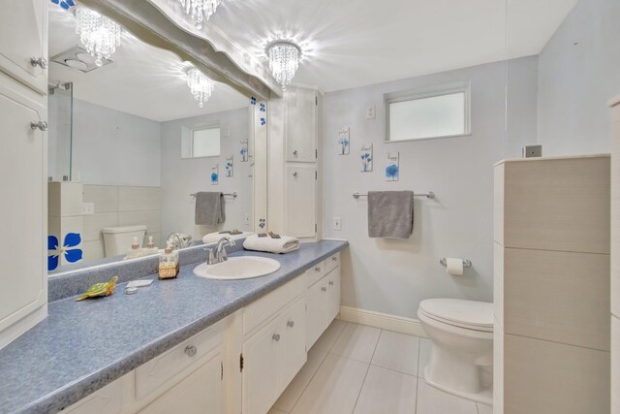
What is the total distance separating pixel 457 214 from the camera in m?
2.02

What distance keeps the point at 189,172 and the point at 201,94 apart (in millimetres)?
539

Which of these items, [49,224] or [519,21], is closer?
[49,224]

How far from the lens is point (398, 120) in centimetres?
230

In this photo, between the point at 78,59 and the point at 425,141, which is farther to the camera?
the point at 425,141

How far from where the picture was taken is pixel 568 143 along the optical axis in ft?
4.72

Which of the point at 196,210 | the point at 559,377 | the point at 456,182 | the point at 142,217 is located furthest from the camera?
the point at 456,182

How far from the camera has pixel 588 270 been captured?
0.84 metres

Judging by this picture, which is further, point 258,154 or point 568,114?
point 258,154

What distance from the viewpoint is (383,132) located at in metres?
2.25

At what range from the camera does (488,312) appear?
1.64 metres

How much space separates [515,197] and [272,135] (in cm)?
181

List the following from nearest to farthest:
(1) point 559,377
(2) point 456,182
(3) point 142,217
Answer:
(1) point 559,377, (3) point 142,217, (2) point 456,182

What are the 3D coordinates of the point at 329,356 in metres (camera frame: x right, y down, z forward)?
(0.15, 1.12, 1.91)

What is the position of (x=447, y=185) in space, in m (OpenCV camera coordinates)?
(1.10, -0.17, 2.05)

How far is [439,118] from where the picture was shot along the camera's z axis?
217 cm

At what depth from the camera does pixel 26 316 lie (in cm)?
72

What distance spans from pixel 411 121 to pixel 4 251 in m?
2.48

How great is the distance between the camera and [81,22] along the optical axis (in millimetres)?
1060

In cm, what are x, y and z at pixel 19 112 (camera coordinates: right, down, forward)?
(-80, -26, 70)

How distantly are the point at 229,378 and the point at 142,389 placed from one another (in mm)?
380

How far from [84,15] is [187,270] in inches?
48.3

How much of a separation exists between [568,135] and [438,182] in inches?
30.9
